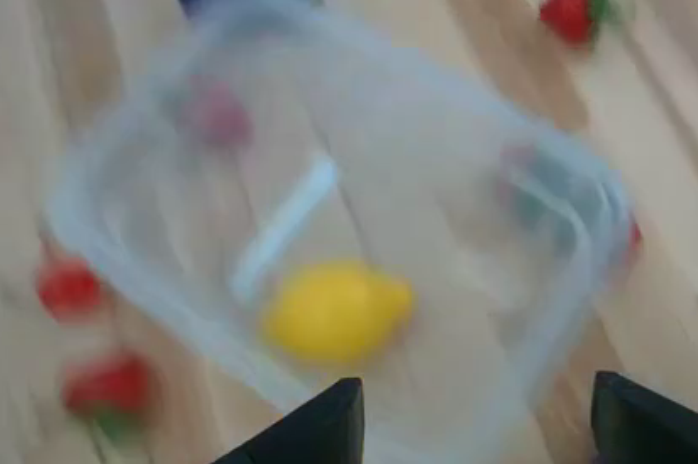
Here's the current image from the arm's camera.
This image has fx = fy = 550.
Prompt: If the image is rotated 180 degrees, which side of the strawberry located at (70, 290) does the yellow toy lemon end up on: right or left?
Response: left

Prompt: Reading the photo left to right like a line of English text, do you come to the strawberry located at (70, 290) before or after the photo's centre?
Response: before

